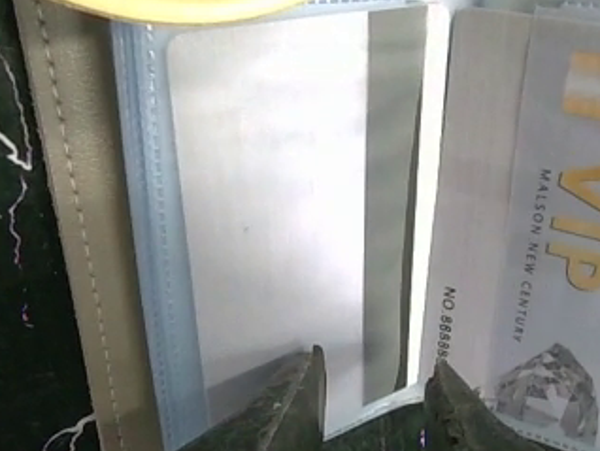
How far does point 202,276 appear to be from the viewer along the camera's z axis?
0.434 ft

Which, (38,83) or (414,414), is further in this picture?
(414,414)

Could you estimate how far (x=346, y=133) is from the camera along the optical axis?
132 mm

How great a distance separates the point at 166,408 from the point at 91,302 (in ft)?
0.080

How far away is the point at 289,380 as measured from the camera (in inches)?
4.93

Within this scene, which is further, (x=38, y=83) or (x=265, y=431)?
(x=38, y=83)

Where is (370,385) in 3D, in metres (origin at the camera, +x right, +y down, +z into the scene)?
(0.016, 0.036, 0.161)

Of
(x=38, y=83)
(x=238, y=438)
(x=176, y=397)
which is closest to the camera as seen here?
(x=238, y=438)

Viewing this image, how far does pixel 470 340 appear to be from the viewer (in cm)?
15.6

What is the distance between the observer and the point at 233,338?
0.457ft

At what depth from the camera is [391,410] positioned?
0.557 feet

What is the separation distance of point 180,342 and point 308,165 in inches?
1.56

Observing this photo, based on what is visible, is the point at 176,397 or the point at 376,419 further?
the point at 376,419

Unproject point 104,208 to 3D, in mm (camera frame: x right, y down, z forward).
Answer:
(-32, -3, 129)

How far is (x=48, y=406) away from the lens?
0.141m

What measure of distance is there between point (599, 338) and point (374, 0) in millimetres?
77

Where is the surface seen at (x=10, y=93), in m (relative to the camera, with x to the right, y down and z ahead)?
(-0.044, -0.020, 0.120)

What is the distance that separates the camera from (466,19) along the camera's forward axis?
0.136m

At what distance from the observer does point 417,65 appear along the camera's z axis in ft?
0.443

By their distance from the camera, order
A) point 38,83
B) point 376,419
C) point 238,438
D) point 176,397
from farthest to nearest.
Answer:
point 376,419
point 176,397
point 38,83
point 238,438

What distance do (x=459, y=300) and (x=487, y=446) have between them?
6.4 cm

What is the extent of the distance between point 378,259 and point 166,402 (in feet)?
0.161
